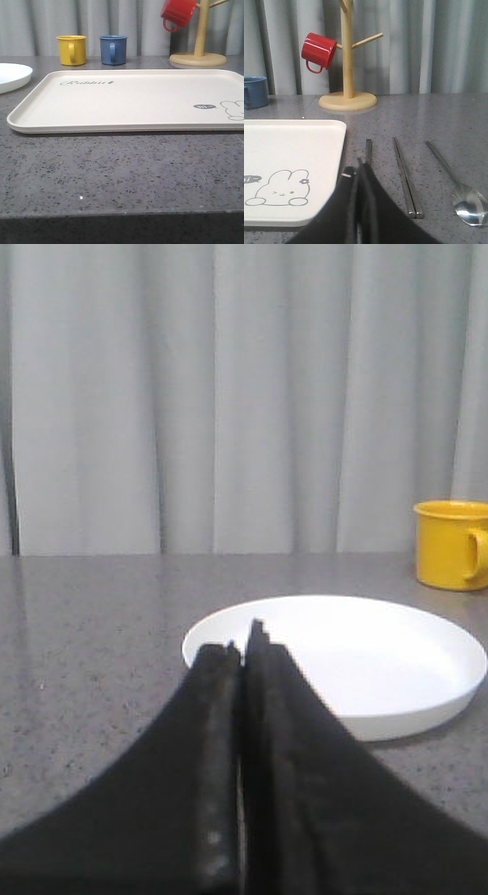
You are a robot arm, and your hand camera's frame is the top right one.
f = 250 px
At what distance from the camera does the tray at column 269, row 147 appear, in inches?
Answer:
The camera sees the tray at column 269, row 147 at a depth of 15.3 in.
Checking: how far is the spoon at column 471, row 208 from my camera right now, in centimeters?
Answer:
The z-distance from the camera to the spoon at column 471, row 208 is 26.4 cm.
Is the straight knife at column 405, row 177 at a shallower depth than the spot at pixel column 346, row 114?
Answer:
yep
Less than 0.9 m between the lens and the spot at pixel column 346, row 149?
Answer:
yep
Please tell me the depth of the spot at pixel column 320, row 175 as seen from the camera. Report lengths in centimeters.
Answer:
The camera is separated from the spot at pixel column 320, row 175 by 31.7 cm.
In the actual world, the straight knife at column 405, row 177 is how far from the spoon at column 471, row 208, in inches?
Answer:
distance from the straight knife at column 405, row 177 to the spoon at column 471, row 208 is roughly 3.1 in
